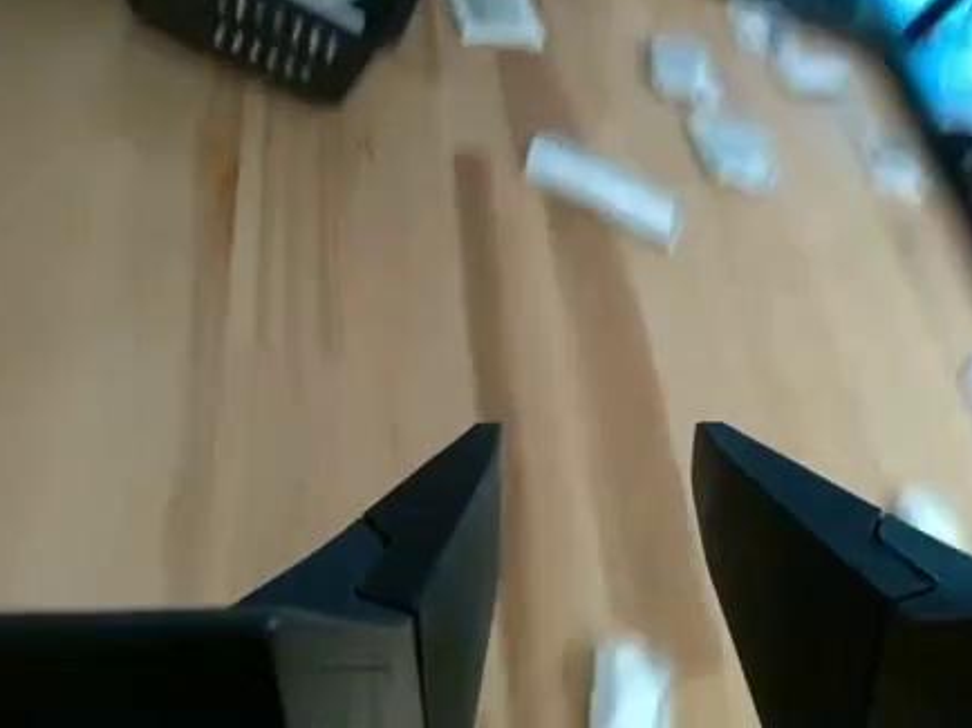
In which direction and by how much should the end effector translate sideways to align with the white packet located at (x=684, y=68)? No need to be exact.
Right: 8 cm
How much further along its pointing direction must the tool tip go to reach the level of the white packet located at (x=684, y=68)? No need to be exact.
40 cm
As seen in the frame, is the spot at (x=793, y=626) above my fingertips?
No
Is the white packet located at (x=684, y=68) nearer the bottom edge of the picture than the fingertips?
No
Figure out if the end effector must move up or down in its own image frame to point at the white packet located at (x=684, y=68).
Up
